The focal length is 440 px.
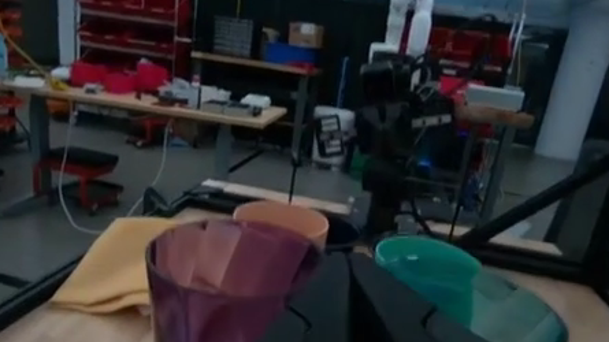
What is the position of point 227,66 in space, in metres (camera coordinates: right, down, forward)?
(-0.782, -1.060, 4.619)

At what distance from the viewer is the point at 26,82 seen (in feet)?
8.15

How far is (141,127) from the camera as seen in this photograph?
172.17 inches

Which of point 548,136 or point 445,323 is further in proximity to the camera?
point 548,136

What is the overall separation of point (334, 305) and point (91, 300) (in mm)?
497

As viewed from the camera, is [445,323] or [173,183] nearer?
[445,323]

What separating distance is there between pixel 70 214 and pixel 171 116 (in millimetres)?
1064

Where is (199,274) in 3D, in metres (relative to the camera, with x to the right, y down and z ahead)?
(-0.059, 0.058, 0.245)

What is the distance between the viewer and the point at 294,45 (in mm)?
4416

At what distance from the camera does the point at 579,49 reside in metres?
4.91

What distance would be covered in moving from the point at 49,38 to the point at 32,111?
8.185ft

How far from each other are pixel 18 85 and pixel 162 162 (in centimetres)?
170.7

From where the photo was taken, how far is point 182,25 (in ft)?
14.90

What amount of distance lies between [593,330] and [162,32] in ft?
15.40

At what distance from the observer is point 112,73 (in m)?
2.64

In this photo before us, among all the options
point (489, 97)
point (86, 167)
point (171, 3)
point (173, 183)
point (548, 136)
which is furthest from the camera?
point (548, 136)

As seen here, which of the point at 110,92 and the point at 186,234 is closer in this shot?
the point at 186,234

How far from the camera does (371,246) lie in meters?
0.76

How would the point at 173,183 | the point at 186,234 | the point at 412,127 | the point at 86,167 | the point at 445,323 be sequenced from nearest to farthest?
the point at 445,323 → the point at 186,234 → the point at 412,127 → the point at 86,167 → the point at 173,183

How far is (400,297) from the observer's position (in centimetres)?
7.7

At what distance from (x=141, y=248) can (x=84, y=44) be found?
477.1 centimetres

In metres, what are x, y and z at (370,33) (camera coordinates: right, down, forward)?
(0.673, -1.399, 4.624)

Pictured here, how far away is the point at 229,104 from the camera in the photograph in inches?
100.15
